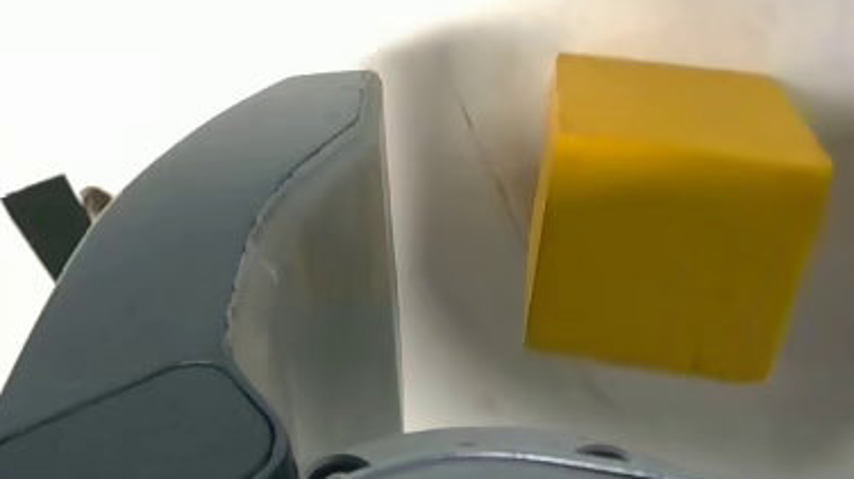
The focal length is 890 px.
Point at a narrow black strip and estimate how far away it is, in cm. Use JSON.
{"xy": [46, 207], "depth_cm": 20.8}
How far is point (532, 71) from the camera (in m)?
0.170
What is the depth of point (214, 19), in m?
0.179
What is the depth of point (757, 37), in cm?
15.9
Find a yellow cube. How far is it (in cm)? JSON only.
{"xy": [687, 178], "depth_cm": 13.1}
